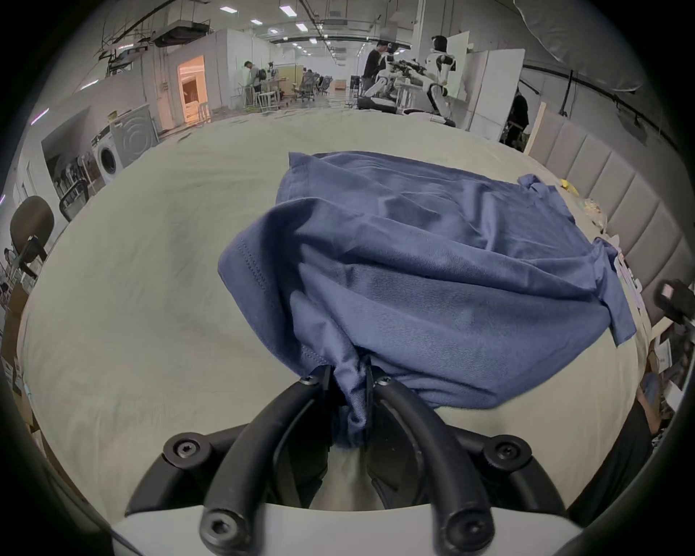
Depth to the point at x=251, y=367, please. 91 millimetres
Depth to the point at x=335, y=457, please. 76 millimetres
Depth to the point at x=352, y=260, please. 120 millimetres
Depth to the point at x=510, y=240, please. 165 millimetres
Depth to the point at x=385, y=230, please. 120 millimetres
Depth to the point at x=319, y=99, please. 4107 millimetres
